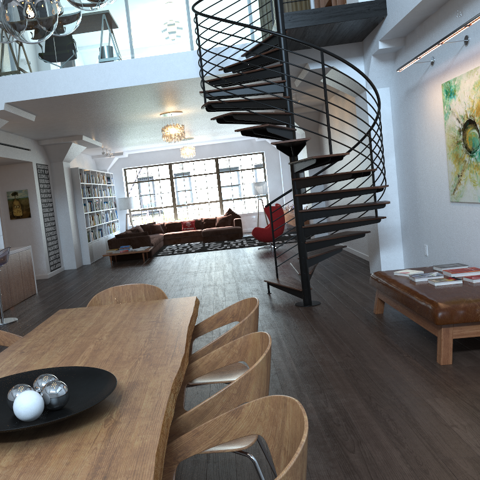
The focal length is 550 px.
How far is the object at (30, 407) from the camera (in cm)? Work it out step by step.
Edges: (28, 390), (28, 421)
Real span ~ 10.4 cm
Span in the image = 421 - 390 = 31 px
Depth = focal length * real span / span in the image = 550 * 10.4 / 31 = 184.5 cm
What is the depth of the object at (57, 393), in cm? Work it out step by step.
Edges: (55, 380), (55, 410)
Real span ~ 10.3 cm
Span in the image = 410 - 380 = 30 px
Depth = focal length * real span / span in the image = 550 * 10.3 / 30 = 188.8 cm
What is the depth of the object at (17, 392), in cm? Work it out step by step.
Edges: (8, 406), (30, 386)
Real span ~ 10.4 cm
Span in the image = sqrt((30 - 8)**2 + (406 - 386)**2) = 30 px
Depth = focal length * real span / span in the image = 550 * 10.4 / 30 = 190.7 cm
